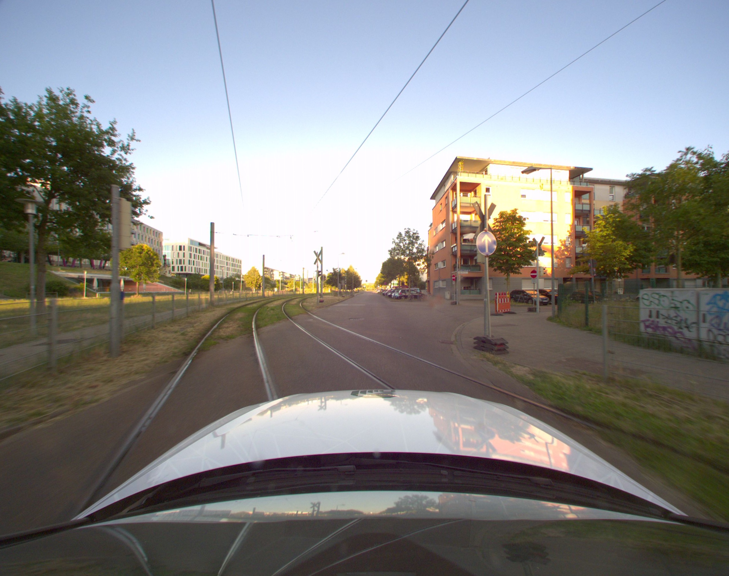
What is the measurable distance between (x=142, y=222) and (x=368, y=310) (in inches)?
538

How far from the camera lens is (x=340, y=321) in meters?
12.5

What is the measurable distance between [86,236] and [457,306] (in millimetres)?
25028

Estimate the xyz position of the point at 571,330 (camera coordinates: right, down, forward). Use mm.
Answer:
(6996, 1499, 9429)

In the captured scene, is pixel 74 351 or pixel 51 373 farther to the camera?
pixel 74 351

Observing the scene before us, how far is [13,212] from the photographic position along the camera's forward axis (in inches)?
427

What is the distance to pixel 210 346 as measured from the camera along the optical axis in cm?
710

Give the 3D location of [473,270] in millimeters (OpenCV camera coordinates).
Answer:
(12375, -1852, 32620)

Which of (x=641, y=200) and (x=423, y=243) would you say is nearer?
(x=641, y=200)

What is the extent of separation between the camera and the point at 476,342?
7001 mm

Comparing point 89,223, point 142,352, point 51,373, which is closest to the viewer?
point 51,373

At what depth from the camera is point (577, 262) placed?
37446mm

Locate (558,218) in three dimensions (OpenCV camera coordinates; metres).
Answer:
(24.24, -8.61, 34.91)

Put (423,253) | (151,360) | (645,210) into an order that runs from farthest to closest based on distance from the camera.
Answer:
(423,253), (645,210), (151,360)

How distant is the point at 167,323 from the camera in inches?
426

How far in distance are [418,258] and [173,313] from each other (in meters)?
25.5

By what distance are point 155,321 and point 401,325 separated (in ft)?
29.3

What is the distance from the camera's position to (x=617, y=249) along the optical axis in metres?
27.1

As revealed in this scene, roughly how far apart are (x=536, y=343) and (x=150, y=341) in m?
10.4

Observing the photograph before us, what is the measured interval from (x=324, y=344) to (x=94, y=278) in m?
81.8

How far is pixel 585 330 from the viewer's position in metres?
9.41

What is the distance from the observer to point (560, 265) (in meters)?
34.8

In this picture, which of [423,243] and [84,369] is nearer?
[84,369]
